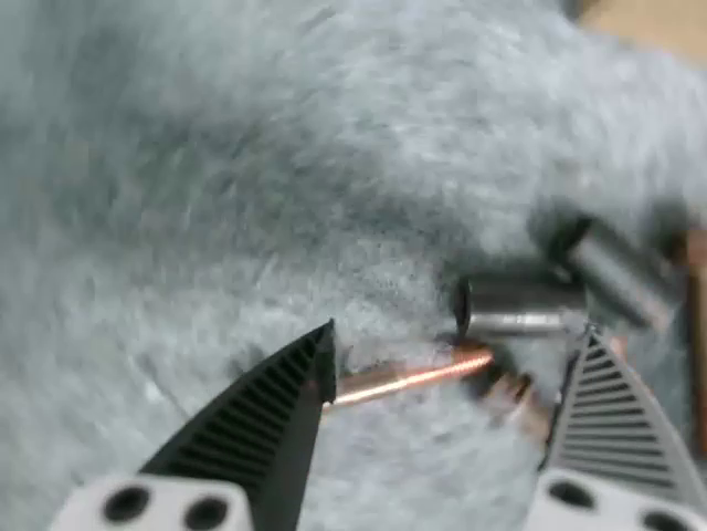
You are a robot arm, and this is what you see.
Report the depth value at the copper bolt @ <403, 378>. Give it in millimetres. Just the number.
149
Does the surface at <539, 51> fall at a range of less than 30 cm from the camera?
Yes.
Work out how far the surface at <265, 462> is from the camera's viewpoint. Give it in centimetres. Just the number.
8.7
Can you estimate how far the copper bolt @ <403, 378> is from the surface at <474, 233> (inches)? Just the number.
1.9
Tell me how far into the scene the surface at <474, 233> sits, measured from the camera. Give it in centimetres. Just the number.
15.3
